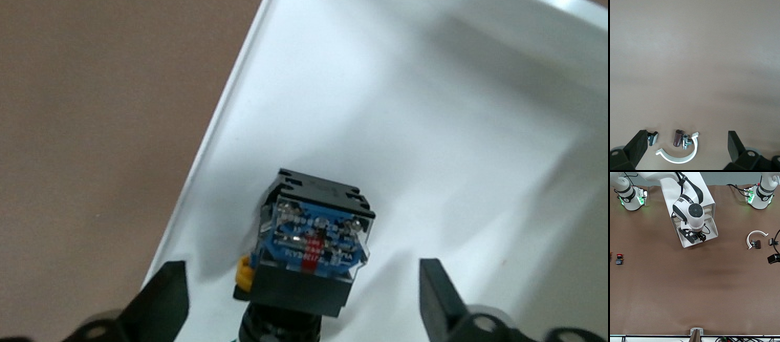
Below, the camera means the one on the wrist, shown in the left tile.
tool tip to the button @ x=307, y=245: 4 centimetres
